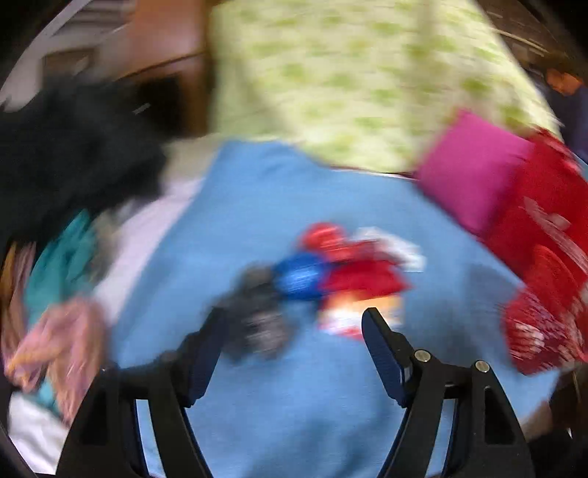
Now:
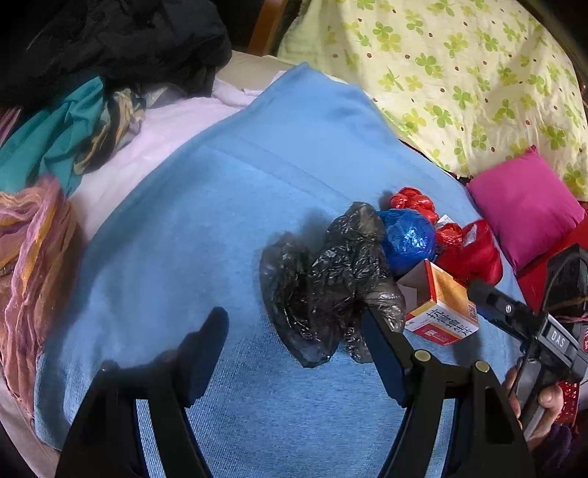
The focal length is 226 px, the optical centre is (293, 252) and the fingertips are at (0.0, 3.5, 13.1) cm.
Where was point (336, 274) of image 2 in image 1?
[244, 323]
